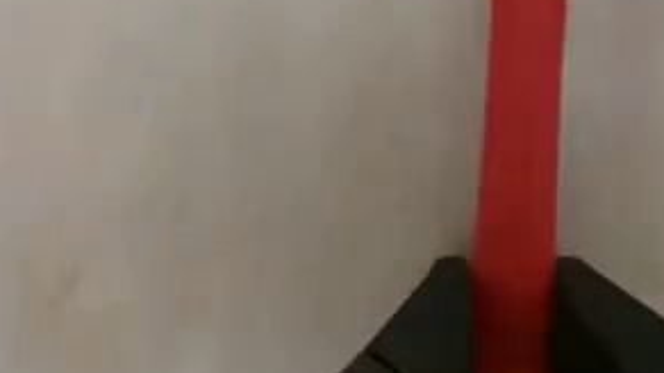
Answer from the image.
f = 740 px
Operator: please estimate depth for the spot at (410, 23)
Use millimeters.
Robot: It's 93 mm away.
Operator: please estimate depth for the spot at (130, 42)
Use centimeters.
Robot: 9.8 cm, roughly.
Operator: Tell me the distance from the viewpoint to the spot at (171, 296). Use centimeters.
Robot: It's about 10.6 cm away.
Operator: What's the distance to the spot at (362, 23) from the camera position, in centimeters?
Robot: Close to 9.4 cm.
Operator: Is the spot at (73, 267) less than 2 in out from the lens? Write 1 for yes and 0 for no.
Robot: 0
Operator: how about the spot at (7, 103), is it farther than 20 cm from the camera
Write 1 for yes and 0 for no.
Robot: 0
